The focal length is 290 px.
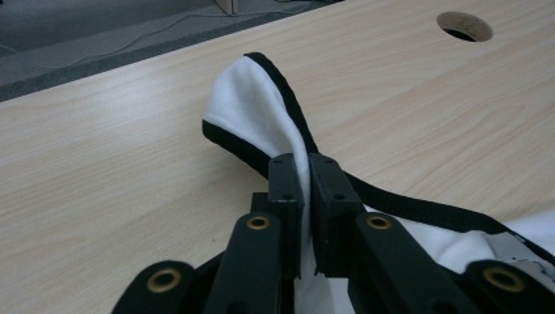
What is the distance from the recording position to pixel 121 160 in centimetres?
16.0

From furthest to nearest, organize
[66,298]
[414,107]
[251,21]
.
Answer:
1. [251,21]
2. [414,107]
3. [66,298]

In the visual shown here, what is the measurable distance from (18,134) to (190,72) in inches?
4.28

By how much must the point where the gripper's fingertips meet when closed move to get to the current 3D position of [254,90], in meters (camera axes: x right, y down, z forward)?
(-0.020, -0.036, 0.011)

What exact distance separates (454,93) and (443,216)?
11.5 centimetres

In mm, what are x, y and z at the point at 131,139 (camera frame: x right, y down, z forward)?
(-87, -11, 169)

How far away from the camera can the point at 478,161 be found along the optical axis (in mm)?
173

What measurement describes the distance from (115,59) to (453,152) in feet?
4.79

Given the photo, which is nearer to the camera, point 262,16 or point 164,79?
point 164,79

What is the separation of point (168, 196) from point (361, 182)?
0.343ft

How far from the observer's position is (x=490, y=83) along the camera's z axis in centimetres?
21.7

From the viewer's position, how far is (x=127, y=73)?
0.661 feet

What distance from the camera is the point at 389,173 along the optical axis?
0.539ft

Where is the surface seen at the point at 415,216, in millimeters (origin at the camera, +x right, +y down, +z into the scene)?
(68, 29, 139)

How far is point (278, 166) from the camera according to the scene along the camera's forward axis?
0.10m

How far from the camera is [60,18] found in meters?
1.40

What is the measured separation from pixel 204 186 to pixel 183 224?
0.075 ft

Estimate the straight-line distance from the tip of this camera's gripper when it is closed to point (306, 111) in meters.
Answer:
0.08

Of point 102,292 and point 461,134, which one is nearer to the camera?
point 102,292

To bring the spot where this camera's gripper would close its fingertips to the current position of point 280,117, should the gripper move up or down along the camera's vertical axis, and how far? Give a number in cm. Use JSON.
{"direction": "up", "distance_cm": 2.4}

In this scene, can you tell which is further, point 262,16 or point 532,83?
point 262,16

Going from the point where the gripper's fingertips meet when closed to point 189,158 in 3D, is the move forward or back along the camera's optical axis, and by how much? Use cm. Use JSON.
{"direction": "forward", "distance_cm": 4.9}

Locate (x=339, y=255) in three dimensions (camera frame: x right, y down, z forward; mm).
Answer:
(17, 27, 78)

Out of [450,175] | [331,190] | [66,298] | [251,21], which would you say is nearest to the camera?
[331,190]

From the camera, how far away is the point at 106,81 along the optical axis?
19.6 cm

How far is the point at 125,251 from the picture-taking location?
0.433 ft

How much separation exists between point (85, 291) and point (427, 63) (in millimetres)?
264
